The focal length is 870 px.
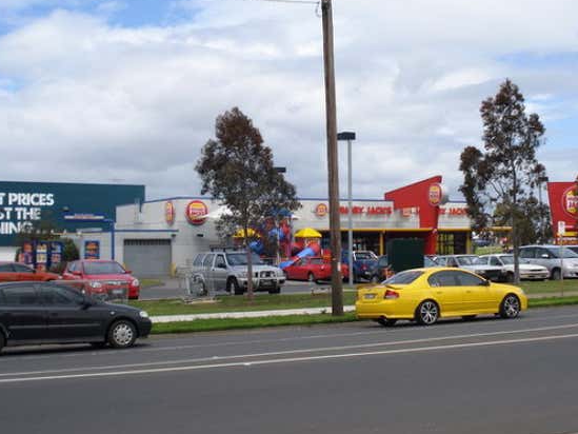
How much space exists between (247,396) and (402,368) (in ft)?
10.5

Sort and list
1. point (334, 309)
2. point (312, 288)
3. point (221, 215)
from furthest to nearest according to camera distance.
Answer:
point (312, 288)
point (221, 215)
point (334, 309)

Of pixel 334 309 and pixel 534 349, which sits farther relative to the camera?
pixel 334 309

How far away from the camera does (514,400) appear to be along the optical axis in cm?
1034

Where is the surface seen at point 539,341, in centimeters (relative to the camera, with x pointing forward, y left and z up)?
(1635, -473, -236)

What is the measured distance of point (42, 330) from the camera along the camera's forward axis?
59.0ft

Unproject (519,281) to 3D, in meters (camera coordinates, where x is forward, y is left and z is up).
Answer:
(38.33, -10.20, -2.87)

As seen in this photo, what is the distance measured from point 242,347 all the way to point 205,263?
63.9ft

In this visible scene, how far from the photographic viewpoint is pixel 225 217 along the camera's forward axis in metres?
32.3

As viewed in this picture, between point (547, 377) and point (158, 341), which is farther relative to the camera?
point (158, 341)

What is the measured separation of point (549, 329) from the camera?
18980 millimetres

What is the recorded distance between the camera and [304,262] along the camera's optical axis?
47.1m

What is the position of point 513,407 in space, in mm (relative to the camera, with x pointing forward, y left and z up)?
(9955, -2570, -2179)

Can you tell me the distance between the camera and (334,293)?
24.3m

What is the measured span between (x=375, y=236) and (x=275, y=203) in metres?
34.8

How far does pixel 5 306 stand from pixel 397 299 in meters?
9.04

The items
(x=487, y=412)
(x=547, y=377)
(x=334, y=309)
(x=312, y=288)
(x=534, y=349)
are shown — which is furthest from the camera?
(x=312, y=288)

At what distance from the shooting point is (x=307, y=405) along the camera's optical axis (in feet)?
34.3

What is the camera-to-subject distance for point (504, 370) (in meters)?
12.8

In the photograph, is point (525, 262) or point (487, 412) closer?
point (487, 412)

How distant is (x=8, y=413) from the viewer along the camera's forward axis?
10267 millimetres

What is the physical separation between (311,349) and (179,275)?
952 inches

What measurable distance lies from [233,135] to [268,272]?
6541 mm
